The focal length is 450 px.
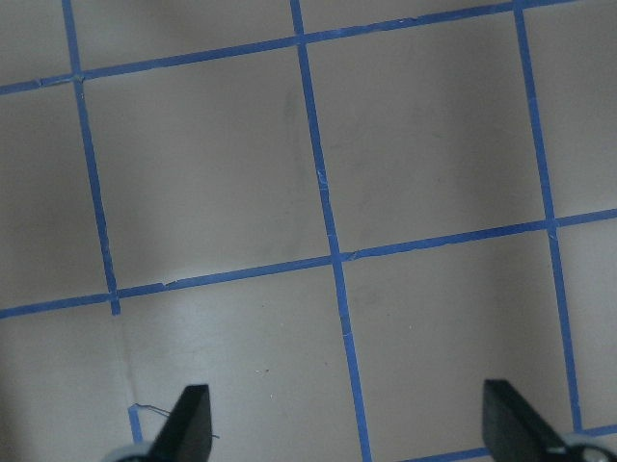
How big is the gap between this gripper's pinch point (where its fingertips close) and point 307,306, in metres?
0.331

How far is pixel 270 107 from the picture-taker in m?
0.480

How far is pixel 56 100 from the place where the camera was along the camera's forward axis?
1.565 ft

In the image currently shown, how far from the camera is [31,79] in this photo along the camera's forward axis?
47.5 cm

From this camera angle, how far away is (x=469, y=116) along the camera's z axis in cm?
48.4

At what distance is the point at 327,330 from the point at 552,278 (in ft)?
0.839

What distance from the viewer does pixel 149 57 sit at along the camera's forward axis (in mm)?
476

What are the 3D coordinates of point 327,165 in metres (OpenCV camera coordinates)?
(0.019, -0.073, 0.484)

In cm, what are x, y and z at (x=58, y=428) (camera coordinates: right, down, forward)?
(-27.8, 21.7, 49.2)

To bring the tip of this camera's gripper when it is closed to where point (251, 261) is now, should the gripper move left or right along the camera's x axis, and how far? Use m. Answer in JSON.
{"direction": "left", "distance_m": 0.076}

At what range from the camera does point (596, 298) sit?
19.50 inches

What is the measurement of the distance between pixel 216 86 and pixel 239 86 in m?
0.025

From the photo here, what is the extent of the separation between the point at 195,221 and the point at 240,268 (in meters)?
0.070

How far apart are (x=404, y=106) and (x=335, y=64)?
0.283 feet

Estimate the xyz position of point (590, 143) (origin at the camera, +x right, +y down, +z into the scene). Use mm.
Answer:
(307, -97, 487)

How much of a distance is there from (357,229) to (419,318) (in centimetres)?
12.0

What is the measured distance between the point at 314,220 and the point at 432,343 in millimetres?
188

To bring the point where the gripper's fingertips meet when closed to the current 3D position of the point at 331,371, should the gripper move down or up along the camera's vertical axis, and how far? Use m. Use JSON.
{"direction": "down", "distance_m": 0.096}

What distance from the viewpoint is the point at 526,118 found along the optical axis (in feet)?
1.591

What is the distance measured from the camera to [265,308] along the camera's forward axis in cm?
49.0

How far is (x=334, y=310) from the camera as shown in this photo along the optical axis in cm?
49.1

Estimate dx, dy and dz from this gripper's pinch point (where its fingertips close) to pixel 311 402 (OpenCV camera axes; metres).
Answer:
(-0.010, 0.131, 0.335)
